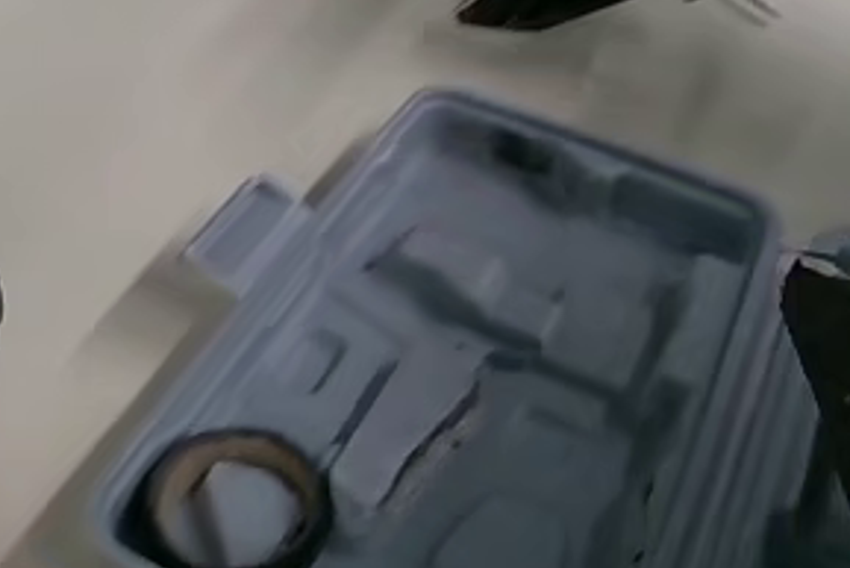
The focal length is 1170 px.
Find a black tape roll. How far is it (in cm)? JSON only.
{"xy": [175, 478], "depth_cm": 26.6}
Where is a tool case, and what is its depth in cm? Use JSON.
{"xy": [513, 334], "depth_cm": 30.7}
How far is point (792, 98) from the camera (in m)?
0.406
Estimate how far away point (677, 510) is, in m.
0.257
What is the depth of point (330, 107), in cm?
39.1
